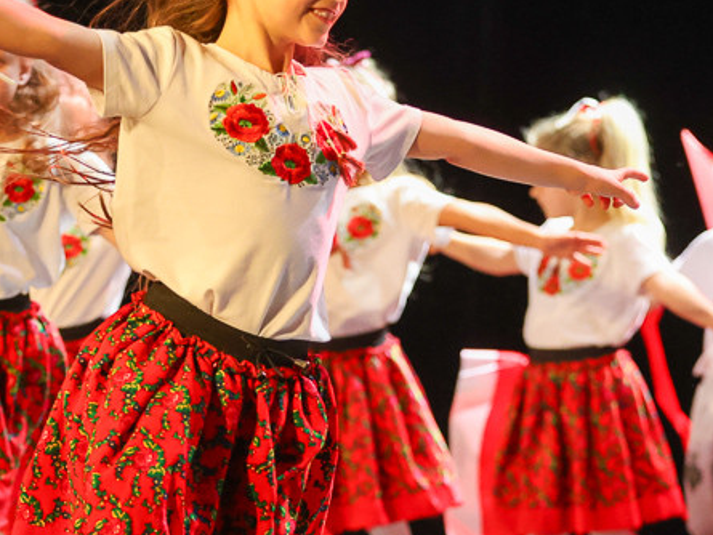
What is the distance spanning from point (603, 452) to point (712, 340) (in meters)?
0.86

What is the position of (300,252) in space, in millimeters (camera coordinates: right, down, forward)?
(-66, -18, 4630)

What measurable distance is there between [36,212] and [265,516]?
265cm

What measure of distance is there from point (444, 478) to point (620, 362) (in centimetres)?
67

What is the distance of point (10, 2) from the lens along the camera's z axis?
14.0ft

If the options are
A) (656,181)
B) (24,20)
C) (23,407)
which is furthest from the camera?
(656,181)

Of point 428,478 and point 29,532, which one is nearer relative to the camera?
point 29,532

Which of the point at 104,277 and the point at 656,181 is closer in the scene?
the point at 104,277

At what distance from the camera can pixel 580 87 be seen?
1362cm

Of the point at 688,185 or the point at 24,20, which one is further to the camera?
the point at 688,185

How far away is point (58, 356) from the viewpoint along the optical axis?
23.9 ft

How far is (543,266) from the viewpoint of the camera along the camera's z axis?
9736 millimetres

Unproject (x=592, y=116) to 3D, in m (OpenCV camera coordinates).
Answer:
(0.56, -0.36, 9.43)

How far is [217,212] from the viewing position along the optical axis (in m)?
4.54

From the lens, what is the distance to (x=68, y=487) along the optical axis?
450 cm

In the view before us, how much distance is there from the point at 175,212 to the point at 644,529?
10459 millimetres

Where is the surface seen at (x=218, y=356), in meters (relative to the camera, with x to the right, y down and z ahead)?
(-0.16, 0.10, 4.52)

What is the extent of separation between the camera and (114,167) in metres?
5.22

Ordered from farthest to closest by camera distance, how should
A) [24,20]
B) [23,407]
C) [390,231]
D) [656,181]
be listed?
[656,181] → [390,231] → [23,407] → [24,20]

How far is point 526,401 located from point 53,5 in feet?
12.2

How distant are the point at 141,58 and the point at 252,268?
0.27 meters

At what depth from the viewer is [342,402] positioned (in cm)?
911

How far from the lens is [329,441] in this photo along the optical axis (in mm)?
4754
